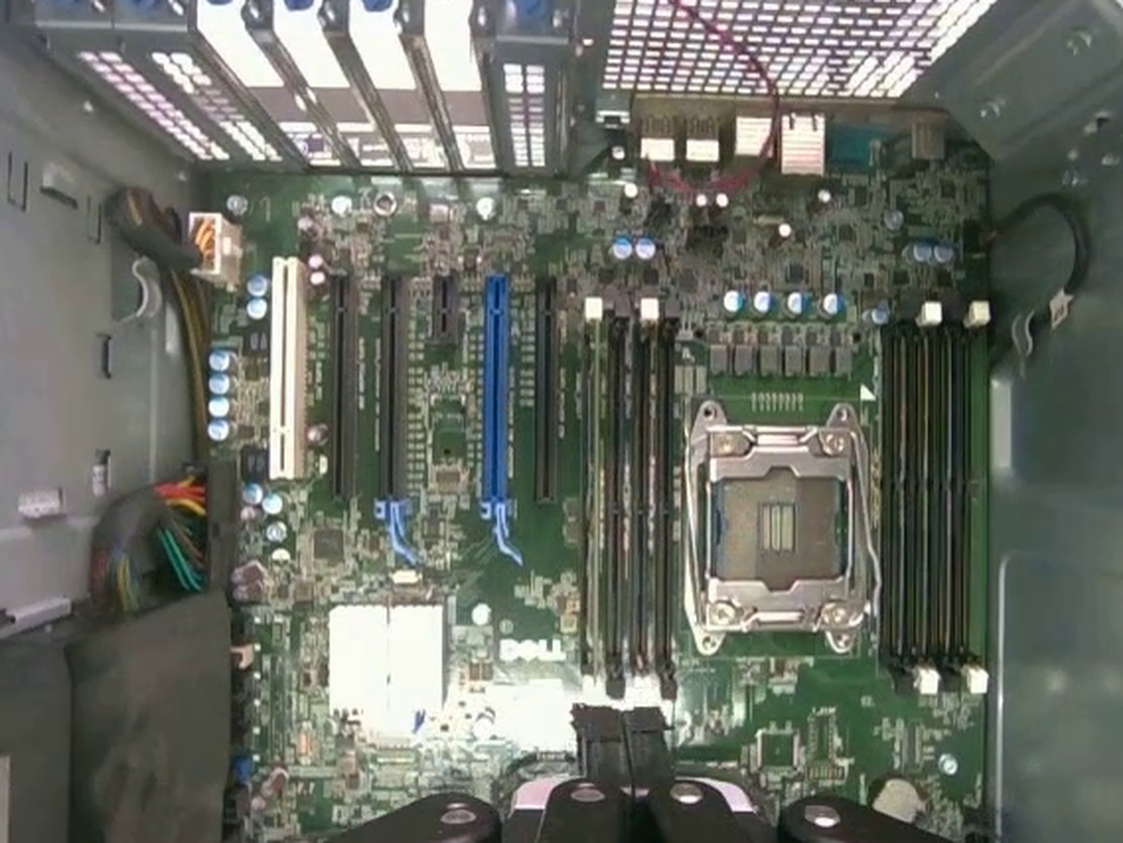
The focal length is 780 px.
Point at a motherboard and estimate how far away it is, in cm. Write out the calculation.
Position in the image: (620, 443)
Edge pixels: (240, 509), (984, 480)
Apparent span = √((984 − 240)² + (509 − 480)²) = 745 px
Actual span ≈ 30.6 cm
Distance = focal length × actual span ÷ apparent span = 780 × 30.6 ÷ 745 = 32.0 cm
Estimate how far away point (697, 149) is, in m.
0.311
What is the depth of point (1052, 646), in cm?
29.1
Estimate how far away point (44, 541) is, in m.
0.224
